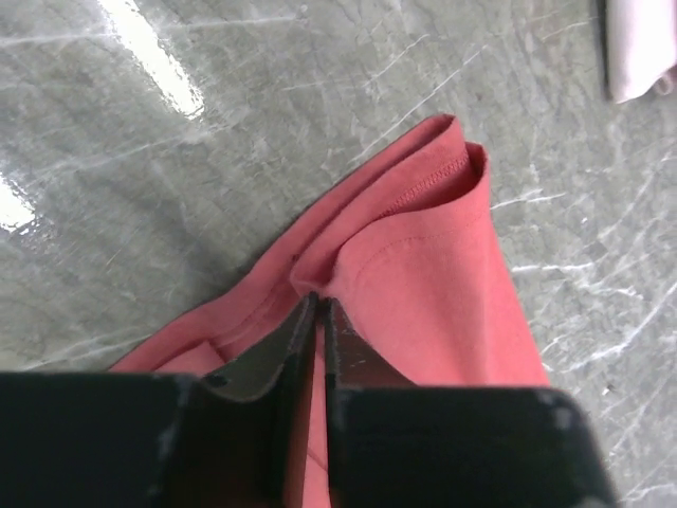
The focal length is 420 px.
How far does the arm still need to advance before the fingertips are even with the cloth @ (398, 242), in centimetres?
~4.5 cm.
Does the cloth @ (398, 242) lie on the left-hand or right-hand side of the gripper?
Right.
